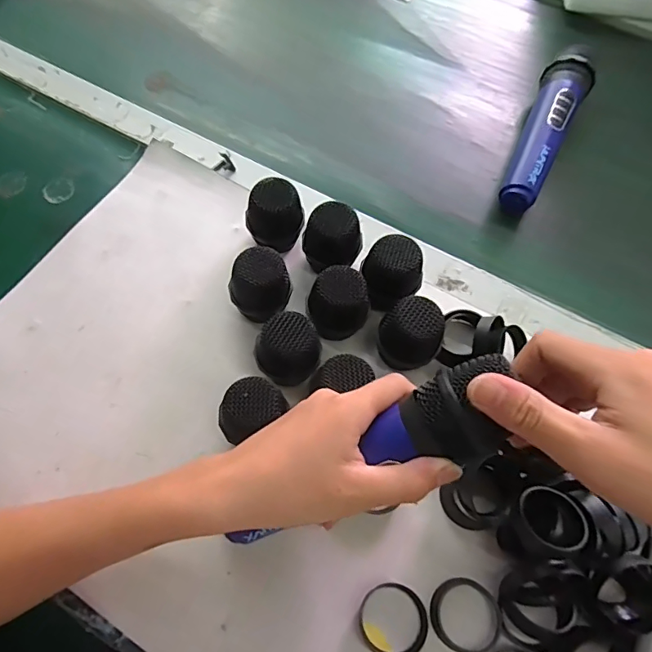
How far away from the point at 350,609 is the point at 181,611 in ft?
0.369

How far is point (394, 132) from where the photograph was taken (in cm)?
52.9

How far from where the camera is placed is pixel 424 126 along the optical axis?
53.4 cm

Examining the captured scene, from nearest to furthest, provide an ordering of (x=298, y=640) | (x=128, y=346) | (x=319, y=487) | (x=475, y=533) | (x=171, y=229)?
(x=319, y=487) < (x=298, y=640) < (x=475, y=533) < (x=128, y=346) < (x=171, y=229)

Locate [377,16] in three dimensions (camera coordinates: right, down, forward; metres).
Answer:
(0.060, -0.371, 0.605)

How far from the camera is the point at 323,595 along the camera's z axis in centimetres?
31.6

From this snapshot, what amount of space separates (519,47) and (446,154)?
18.8cm

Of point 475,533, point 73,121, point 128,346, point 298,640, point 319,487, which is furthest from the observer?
point 73,121

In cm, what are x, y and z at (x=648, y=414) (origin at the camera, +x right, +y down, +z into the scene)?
(13.7, 3.8, 21.7)

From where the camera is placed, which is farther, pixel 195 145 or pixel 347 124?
pixel 347 124

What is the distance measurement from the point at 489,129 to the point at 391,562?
17.26 inches

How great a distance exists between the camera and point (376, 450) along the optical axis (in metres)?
0.269

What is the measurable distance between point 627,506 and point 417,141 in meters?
0.412

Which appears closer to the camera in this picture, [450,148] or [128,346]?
[128,346]

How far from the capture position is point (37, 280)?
401mm

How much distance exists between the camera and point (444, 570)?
0.327 metres

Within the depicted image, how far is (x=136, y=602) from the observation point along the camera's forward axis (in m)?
0.308

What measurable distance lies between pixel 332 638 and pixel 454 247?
342mm

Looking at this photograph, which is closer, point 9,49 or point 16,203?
point 16,203

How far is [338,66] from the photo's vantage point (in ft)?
1.847

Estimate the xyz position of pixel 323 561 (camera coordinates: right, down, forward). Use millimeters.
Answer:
(-3, 161, 324)

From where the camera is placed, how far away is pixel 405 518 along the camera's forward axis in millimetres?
341

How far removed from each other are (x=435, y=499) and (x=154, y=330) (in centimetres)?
25.5
